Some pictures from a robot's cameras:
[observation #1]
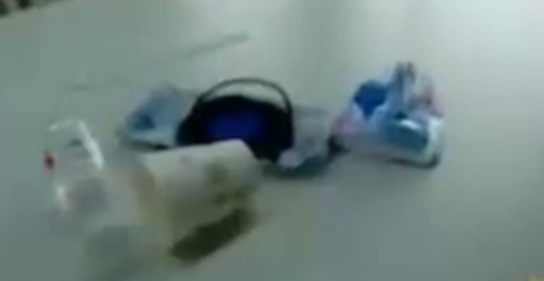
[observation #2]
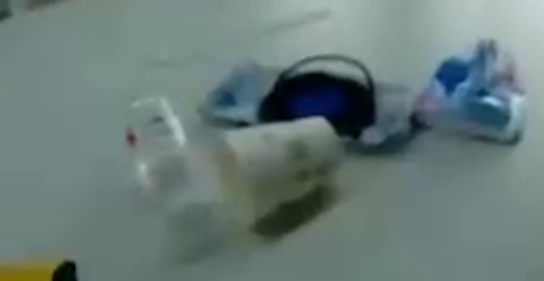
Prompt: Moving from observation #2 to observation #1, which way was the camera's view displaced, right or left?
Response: right

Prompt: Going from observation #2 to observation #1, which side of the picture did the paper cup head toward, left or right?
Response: left

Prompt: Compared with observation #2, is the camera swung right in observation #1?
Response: yes

